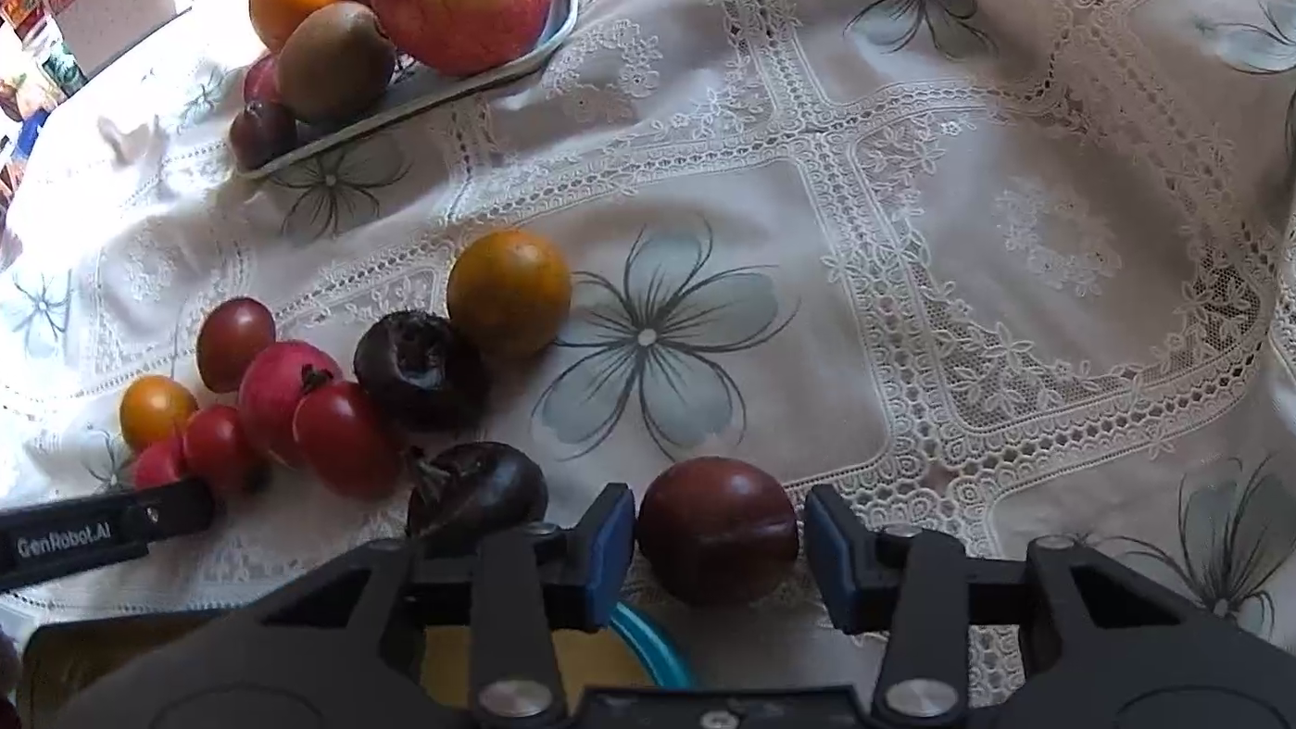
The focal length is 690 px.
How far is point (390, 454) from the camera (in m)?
0.188
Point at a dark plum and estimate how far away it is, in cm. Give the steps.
Pixel: (719, 528)
Opposite edges: (712, 456), (722, 607)
Apparent size = √((722 − 712)² + (607 − 456)²) = 151 px
Actual size ≈ 3.0 cm
Depth = focal length × actual size / apparent size = 690 × 3.0 / 151 = 13.7 cm
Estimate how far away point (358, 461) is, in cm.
18.0
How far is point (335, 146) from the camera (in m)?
0.264
